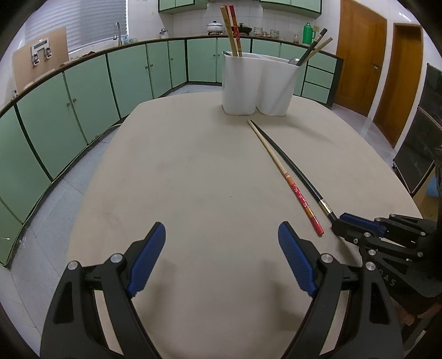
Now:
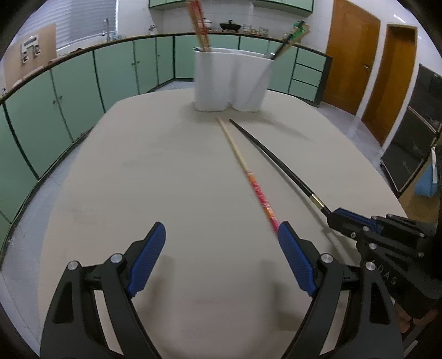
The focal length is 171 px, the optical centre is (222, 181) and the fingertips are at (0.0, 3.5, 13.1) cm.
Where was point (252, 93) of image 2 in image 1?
[279, 97]
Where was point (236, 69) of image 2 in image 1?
[264, 74]
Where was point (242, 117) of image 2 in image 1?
[270, 121]
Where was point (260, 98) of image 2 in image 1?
[287, 103]
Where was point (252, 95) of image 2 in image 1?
[279, 99]
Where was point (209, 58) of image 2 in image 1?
[240, 63]
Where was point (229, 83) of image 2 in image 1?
[257, 88]
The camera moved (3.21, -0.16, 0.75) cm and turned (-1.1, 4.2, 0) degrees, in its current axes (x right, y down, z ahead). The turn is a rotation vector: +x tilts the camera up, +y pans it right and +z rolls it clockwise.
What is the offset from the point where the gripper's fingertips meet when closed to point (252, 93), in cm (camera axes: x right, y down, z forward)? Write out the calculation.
Same point in image 1: (279, 97)
Lens distortion: too large to triangulate
Estimated depth: about 28.3 cm
Right of the camera: about 5.5 cm
Down from the camera: about -16.3 cm
From the fingertips = (right, down, depth) - fingertips = (5.5, -16.3, 28.3) - (0.0, 3.5, 13.1) = (5.5, -19.8, 15.2) cm
Between the fingers? no
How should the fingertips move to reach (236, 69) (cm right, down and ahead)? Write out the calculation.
Same point in image 1: (264, 74)
Lens distortion: too large to triangulate
Estimated depth: about 24.3 cm
Right of the camera: about 2.3 cm
Down from the camera: about -18.8 cm
From the fingertips = (right, down, depth) - fingertips = (2.3, -18.8, 24.3) - (0.0, 3.5, 13.1) = (2.3, -22.3, 11.2) cm
Between the fingers? no
